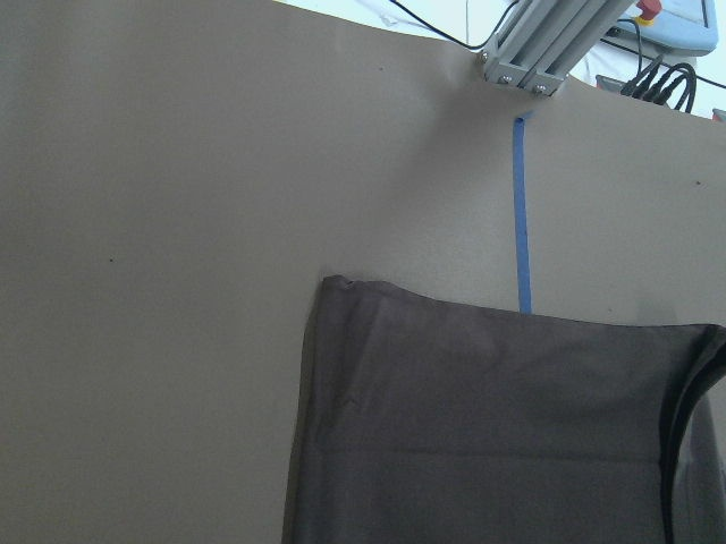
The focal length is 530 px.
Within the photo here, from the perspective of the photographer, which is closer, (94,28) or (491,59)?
(94,28)

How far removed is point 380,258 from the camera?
1.213 ft

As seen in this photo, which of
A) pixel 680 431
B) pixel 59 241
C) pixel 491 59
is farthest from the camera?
pixel 491 59

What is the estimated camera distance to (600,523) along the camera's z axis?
34.6 centimetres

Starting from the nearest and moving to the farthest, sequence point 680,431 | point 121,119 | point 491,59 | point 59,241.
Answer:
point 59,241, point 121,119, point 680,431, point 491,59

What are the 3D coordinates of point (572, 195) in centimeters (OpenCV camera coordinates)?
(17.2, -6.6, 43.6)

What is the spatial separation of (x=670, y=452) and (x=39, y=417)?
407 mm

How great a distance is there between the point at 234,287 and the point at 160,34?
0.199 meters

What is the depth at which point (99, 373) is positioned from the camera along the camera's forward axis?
0.975ft

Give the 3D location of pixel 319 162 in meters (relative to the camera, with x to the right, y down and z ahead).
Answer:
(-0.032, -0.081, 0.382)

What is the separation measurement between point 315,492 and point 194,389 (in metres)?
0.092

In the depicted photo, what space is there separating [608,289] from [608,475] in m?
0.139

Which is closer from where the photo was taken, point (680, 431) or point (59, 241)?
point (59, 241)

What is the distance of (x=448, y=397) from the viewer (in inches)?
13.65

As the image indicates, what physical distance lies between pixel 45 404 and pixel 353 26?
0.351 meters

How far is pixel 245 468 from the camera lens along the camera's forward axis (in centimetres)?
30.1

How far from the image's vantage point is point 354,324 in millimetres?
345

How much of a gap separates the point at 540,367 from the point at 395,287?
11.8cm

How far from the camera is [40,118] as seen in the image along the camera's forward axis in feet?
1.106

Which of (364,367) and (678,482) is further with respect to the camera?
(678,482)

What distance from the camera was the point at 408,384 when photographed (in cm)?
34.2

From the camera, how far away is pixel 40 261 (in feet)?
1.013

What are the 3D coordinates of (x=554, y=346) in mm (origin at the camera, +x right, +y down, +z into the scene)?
(138, 52, 382)
